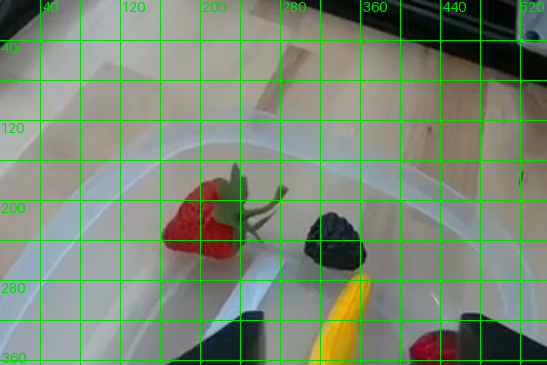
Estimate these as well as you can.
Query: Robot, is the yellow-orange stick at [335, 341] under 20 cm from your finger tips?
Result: Yes
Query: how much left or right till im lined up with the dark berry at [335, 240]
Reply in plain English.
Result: Looks like 0.2 cm to the left.
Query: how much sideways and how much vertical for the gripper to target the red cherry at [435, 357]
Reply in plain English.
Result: That's 3.6 cm to the right and 5.6 cm down.
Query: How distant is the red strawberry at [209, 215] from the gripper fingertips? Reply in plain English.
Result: I'd put it at 11.2 cm.
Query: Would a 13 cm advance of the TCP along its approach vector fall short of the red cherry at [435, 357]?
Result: No
